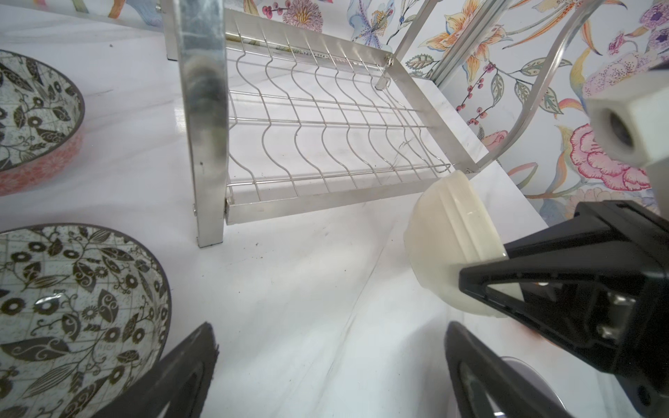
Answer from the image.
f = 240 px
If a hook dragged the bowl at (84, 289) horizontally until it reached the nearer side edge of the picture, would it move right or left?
left
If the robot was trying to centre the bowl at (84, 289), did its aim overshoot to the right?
yes
